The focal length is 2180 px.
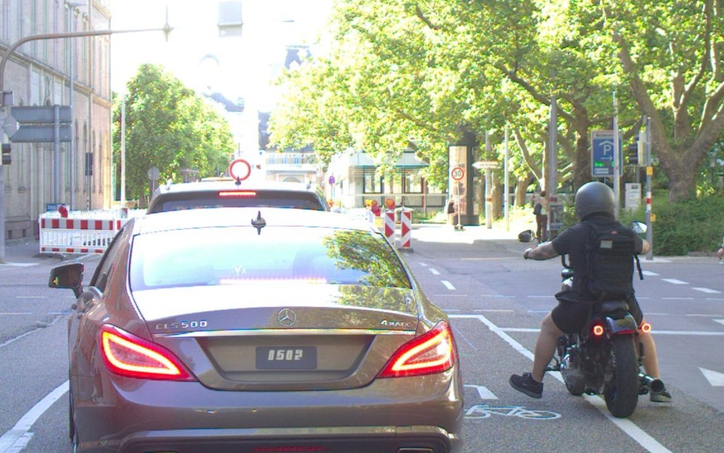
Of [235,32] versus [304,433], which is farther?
[235,32]

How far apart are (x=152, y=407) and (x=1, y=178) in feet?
170

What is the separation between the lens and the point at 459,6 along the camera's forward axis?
77.5 metres

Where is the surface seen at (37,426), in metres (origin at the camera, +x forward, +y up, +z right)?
(14.44, -1.32, -2.15)

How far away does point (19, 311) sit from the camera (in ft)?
94.0

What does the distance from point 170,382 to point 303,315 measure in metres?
0.66

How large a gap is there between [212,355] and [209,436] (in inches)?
14.2

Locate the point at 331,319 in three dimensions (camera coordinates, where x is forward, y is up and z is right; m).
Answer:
(9.70, -0.41, -0.13)

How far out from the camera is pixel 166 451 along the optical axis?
950 centimetres

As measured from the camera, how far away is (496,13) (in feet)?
233

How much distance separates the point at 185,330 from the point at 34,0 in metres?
58.9

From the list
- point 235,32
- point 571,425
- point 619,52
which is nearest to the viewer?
point 571,425

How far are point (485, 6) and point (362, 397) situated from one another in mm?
61566

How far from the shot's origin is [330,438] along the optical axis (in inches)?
379

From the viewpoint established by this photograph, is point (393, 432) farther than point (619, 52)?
No

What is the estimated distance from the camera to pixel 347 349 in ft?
32.0

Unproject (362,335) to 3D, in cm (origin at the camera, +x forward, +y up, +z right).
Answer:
(970, -48, 0)

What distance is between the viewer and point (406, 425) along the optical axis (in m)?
9.67

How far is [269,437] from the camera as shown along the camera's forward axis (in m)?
9.58

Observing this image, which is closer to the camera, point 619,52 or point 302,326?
point 302,326

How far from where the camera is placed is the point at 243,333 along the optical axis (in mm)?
9674

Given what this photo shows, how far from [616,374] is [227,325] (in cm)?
539

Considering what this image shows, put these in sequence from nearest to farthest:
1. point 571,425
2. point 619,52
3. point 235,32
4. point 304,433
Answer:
1. point 304,433
2. point 571,425
3. point 235,32
4. point 619,52
